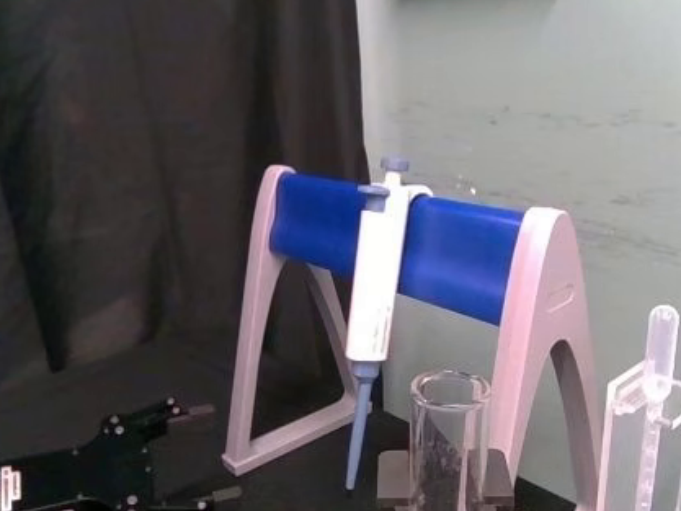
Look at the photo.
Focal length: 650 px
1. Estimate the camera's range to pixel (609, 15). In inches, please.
Depth: 27.1 inches.
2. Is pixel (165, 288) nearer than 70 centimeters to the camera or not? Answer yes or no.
No.
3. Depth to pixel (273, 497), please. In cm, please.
I'd estimate 57.3 centimeters.
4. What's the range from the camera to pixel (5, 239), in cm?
76.6 centimeters.
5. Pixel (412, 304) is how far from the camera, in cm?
Pixel (412, 304) sits about 103.8 centimeters away.
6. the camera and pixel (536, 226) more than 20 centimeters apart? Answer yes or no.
Yes.
